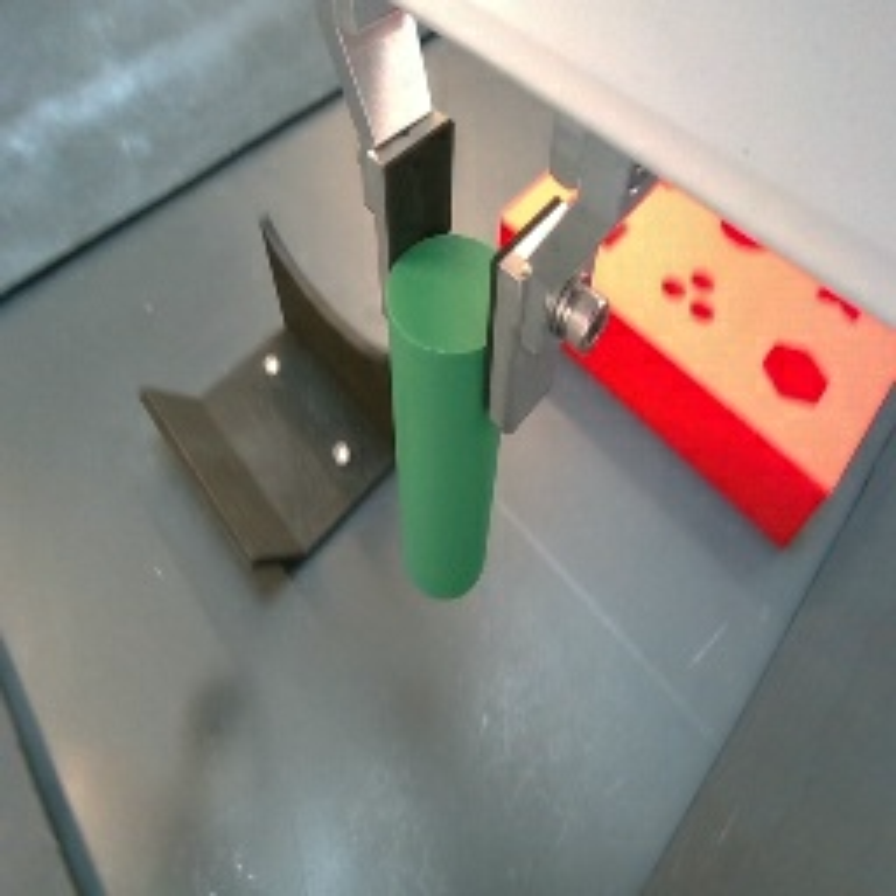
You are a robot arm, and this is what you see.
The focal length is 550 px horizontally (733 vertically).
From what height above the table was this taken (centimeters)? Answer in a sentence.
The camera is 28.8 centimetres above the table.

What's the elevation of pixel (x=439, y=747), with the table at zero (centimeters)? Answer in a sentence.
Relative to the table, the height of pixel (x=439, y=747) is 0.0 centimetres.

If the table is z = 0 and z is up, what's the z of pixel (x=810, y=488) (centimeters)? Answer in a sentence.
Relative to the table, the height of pixel (x=810, y=488) is 4.4 centimetres.

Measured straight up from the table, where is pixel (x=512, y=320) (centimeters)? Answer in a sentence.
Relative to the table, the height of pixel (x=512, y=320) is 20.4 centimetres.

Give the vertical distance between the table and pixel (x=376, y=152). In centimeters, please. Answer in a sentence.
Relative to the table, the height of pixel (x=376, y=152) is 21.1 centimetres.

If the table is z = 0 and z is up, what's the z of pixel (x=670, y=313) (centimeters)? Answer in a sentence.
Relative to the table, the height of pixel (x=670, y=313) is 5.0 centimetres.

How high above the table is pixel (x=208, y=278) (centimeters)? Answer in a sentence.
Pixel (x=208, y=278) is 0.0 centimetres above the table.

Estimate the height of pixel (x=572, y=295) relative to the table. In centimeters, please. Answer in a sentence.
Pixel (x=572, y=295) is 21.0 centimetres above the table.

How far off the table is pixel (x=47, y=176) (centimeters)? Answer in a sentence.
Pixel (x=47, y=176) is 3.5 centimetres above the table.

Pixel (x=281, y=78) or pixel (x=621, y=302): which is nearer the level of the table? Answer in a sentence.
Of pixel (x=281, y=78) and pixel (x=621, y=302), pixel (x=281, y=78) is lower.

